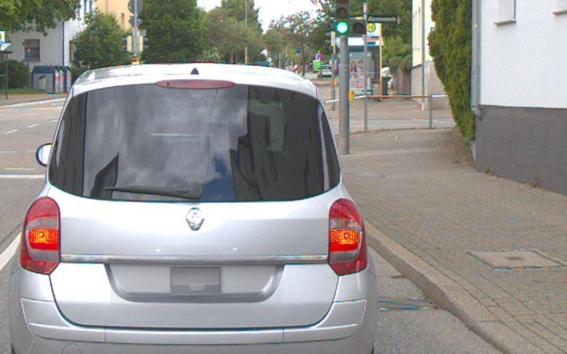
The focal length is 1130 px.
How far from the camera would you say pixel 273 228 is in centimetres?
478

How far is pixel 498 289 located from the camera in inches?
316

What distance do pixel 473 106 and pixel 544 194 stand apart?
13.4 feet

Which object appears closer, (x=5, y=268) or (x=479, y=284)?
(x=479, y=284)

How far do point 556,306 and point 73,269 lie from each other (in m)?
3.79

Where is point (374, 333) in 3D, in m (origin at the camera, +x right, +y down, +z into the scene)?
(0.38, 0.63, 4.91)

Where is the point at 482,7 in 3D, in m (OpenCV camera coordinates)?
(2.89, -2.36, 16.58)

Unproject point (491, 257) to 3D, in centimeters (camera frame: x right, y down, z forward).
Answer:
(163, 59, 913)

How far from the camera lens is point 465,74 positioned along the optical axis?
1737 cm

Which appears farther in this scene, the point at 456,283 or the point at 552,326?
the point at 456,283

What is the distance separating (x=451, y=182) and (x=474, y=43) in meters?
2.85

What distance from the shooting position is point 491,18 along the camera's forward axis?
1620cm

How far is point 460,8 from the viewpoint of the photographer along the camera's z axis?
17790 millimetres

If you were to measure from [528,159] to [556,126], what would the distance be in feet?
3.58

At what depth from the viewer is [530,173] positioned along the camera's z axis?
14.8m

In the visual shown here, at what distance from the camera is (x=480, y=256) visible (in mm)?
9337

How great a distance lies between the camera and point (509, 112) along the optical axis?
1560 centimetres

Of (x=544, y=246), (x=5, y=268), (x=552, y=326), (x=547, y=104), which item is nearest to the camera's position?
(x=552, y=326)

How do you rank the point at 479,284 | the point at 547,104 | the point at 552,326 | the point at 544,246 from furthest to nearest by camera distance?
the point at 547,104 > the point at 544,246 > the point at 479,284 > the point at 552,326

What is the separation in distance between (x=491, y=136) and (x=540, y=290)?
8.74 meters

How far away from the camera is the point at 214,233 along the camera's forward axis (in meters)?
4.74

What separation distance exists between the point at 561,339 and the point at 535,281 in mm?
1559
